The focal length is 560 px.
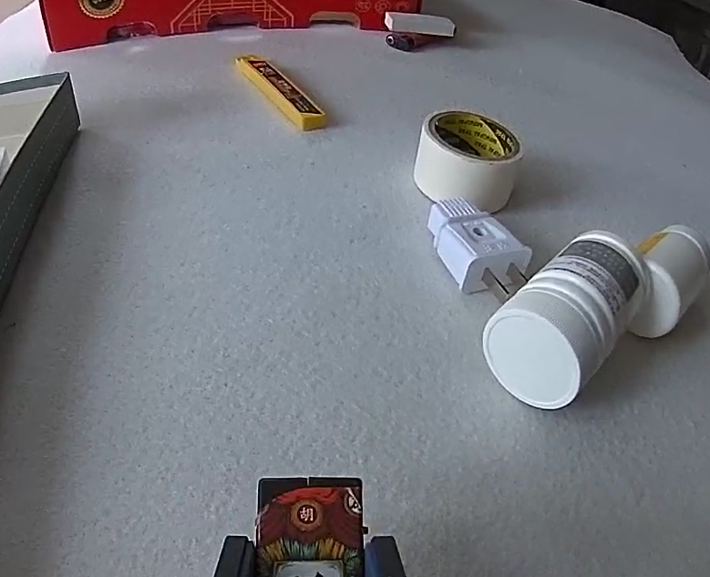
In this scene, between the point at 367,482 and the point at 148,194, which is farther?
the point at 148,194

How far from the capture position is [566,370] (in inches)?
6.57

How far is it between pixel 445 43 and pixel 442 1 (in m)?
0.131

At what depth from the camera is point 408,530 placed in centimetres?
15.2

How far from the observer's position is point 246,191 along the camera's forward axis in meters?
0.252

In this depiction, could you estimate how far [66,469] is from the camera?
151 mm

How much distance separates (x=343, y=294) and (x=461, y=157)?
8.3 cm

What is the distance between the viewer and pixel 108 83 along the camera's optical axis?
32.8 centimetres

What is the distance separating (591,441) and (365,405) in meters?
0.083

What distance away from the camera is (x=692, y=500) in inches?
6.67

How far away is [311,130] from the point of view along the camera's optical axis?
295 millimetres

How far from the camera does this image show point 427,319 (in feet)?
0.688

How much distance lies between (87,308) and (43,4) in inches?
11.89

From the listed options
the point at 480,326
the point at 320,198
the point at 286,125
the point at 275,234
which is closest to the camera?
the point at 480,326

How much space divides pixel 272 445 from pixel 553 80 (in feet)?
1.202

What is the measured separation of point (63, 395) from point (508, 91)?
335mm

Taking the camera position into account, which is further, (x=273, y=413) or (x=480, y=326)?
(x=480, y=326)

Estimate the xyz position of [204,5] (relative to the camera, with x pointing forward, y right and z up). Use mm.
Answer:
(379, -106, 221)

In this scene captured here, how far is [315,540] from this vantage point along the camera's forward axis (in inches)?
4.29

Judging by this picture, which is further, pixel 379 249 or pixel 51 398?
pixel 379 249

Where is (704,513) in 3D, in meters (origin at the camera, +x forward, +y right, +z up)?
(0.166, 0.133, -0.074)

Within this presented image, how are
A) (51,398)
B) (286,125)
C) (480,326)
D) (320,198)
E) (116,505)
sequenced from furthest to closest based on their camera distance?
(286,125) > (320,198) > (480,326) > (51,398) > (116,505)

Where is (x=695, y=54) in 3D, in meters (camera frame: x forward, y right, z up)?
(1.364, 1.018, 0.766)
